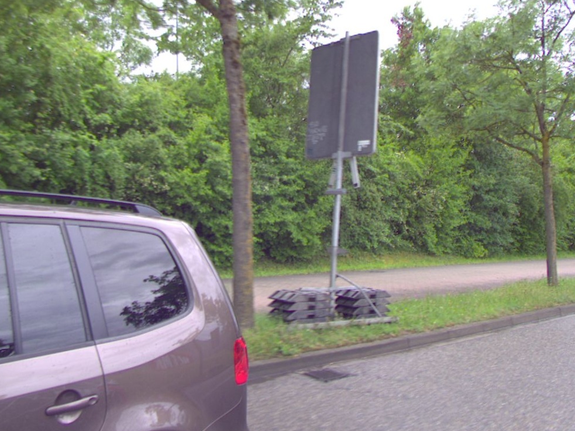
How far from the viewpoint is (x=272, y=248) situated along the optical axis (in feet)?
60.1

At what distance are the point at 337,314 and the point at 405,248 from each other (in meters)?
16.2

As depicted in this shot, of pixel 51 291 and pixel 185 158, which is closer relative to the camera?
pixel 51 291

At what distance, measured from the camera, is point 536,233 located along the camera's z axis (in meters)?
29.8

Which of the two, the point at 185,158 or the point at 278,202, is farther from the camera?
the point at 278,202

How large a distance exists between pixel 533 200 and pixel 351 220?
13232mm

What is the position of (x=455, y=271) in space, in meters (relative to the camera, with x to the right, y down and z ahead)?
(5.01, 1.62, 17.92)

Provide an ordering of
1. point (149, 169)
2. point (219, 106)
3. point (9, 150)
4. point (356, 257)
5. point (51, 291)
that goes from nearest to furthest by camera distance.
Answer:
point (51, 291) → point (9, 150) → point (149, 169) → point (219, 106) → point (356, 257)

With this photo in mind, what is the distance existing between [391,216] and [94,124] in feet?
40.5

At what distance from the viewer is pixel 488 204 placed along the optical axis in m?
27.6

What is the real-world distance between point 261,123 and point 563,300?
9.67m

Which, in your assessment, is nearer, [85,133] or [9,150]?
[9,150]

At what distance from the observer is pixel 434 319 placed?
892 cm

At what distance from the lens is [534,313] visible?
1050 cm

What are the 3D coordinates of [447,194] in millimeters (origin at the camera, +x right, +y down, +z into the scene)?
(6516, -823, 24644)

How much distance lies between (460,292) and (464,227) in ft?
53.2

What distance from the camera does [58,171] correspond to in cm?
1274

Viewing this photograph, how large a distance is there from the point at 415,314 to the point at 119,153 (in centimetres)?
814

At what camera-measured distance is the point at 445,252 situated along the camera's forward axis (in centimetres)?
2557

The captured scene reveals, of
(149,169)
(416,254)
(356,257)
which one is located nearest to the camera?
(149,169)

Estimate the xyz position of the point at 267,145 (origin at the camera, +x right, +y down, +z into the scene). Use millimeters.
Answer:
(-663, -2117, 18291)

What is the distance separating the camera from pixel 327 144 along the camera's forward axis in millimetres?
8392

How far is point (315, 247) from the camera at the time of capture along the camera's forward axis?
2021 cm
